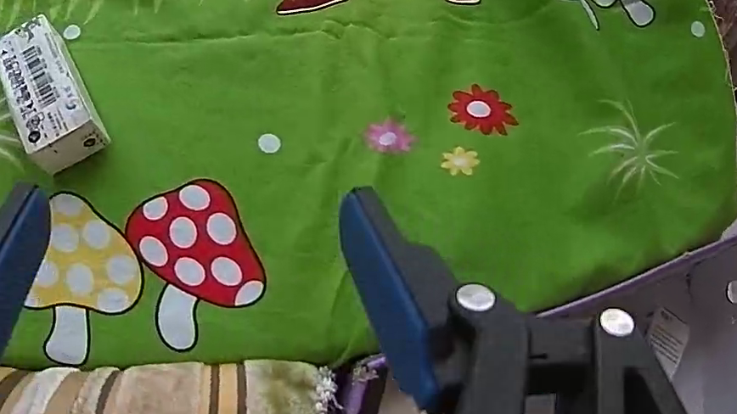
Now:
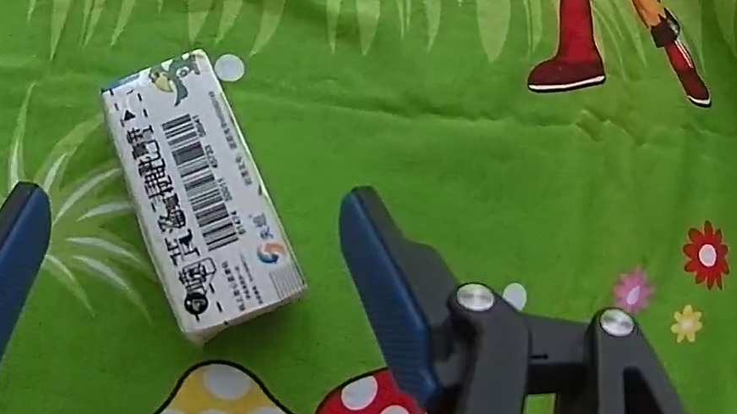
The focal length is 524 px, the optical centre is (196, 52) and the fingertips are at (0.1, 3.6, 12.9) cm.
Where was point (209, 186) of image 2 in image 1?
[42, 77]
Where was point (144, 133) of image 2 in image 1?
[11, 59]
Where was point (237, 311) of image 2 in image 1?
[55, 137]
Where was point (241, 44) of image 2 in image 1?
[79, 18]
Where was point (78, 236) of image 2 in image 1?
out of view
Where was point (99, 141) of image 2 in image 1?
out of view
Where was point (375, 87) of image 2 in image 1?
[161, 28]
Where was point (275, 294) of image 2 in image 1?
[73, 123]
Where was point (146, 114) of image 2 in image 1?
[12, 49]
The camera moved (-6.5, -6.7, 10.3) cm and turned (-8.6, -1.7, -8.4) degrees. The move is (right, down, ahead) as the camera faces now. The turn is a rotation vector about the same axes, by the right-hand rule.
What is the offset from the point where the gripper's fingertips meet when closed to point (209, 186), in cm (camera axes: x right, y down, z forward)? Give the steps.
In image 1: (42, 77)
Lens distortion: small
Without the rotation = (42, 77) rotated by (8.6, 1.7, 8.4) degrees = (61, -23)
Disparity in y = -23 - 186 = -209 px
Pixels from centre = -23 - 52 = -75 px
Depth = (focal length * move down - pixels from centre * move ahead) / disparity = (524 * (-6.7) - (-75) * 10.3) / (-209) = (-3510.8 - (-772.5)) / (-209) = -2738.3 / (-209) = 13.1 cm
Right of the camera = (x - centre x) * depth / focal length = (209 - 196) * 13.1 / 524 = 0.3 cm
Down from the camera = (y - centre y) * depth / focal length = (186 - 52) * 13.1 / 524 = 3.3 cm
From the fingertips = (right, down, depth) - fingertips = (0.3, 3.3, 13.1) - (0.1, 3.6, 12.9) = (0.2, -0.3, 0.2) cm
Between the fingers? yes
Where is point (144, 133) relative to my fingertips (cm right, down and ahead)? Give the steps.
In image 1: (11, 59)
Lens distortion: small
Without the rotation = (11, 59) rotated by (8.6, 1.7, 8.4) degrees = (33, -46)
Disparity in y = -46 - 133 = -179 px
Pixels from centre = -46 - 52 = -98 px
Depth = (focal length * move down - pixels from centre * move ahead) / disparity = (524 * (-6.7) - (-98) * 10.3) / (-179) = (-3510.8 - (-1009.4)) / (-179) = -2501.4 / (-179) = 14.0 cm
Right of the camera = (x - centre x) * depth / focal length = (144 - 196) * 14.0 / 524 = -1.4 cm
Down from the camera = (y - centre y) * depth / focal length = (133 - 52) * 14.0 / 524 = 2.2 cm
From the fingertips = (right, down, depth) - fingertips = (-1.4, 2.2, 14.0) - (0.1, 3.6, 12.9) = (-1.5, -1.4, 1.1) cm
Between the fingers? maybe
